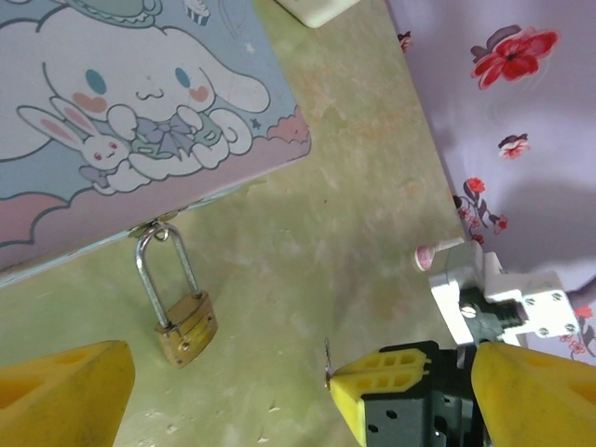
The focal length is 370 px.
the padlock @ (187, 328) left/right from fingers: 5.4 centimetres to the left
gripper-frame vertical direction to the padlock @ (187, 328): down
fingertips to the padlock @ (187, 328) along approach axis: 5.6 centimetres
